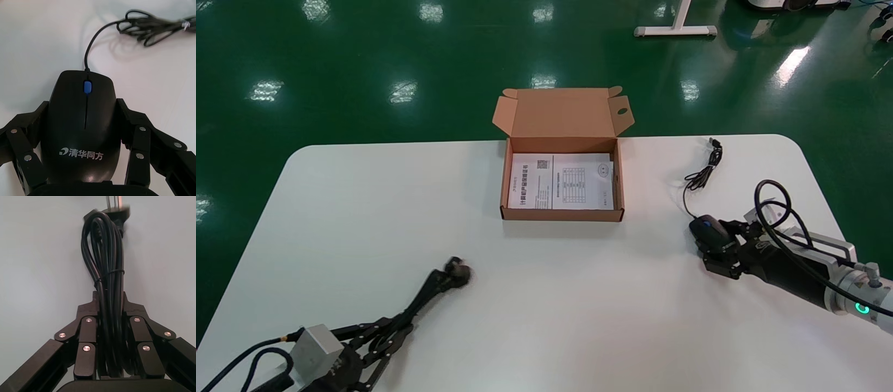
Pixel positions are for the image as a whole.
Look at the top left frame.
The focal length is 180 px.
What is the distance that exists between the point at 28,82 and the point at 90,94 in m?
0.086

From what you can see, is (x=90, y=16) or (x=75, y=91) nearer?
(x=75, y=91)

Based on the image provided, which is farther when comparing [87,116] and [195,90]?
[195,90]

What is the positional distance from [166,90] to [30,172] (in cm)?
19.0

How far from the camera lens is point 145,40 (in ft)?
0.825

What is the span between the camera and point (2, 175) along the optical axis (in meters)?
0.144

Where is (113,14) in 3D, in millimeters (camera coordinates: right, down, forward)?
(22, -122, 267)

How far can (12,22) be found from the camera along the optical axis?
0.722 ft

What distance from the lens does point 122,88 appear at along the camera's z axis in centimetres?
21.2

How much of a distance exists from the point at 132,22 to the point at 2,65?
0.179 metres

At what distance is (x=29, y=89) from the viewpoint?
7.26 inches

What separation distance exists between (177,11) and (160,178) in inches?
9.83

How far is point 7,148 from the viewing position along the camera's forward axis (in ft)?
0.324

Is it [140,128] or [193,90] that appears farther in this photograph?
[193,90]

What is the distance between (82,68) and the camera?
212 mm

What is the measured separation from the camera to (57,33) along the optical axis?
228mm

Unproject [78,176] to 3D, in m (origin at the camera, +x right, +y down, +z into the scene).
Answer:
(-0.013, 0.051, 0.114)

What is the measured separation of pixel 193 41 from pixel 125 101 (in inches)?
5.93

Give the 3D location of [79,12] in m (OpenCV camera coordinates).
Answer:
(-0.027, -0.124, 0.255)

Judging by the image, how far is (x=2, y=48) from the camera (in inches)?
7.83

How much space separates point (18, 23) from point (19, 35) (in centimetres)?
2.3
